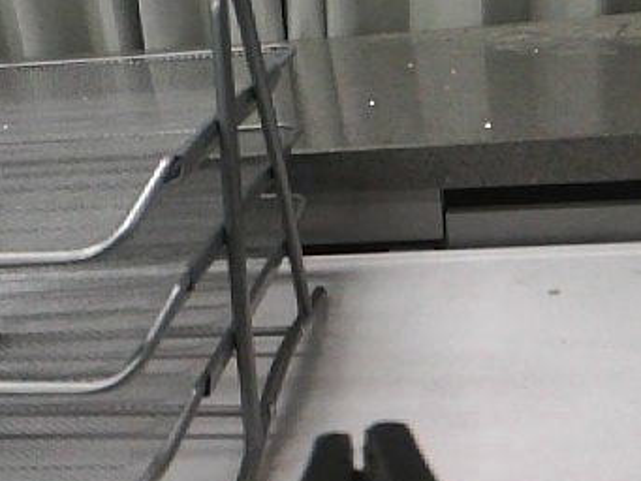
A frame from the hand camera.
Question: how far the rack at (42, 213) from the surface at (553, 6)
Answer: Just about 1.053 m.

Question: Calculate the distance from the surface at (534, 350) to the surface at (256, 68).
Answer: They're about 0.252 m apart.

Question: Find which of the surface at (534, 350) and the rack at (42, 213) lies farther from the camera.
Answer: The surface at (534, 350) lies farther out.

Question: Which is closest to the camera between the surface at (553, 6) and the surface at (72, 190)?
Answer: I'd say the surface at (72, 190).

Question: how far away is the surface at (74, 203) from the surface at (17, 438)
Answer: I'd say 0.172 m.

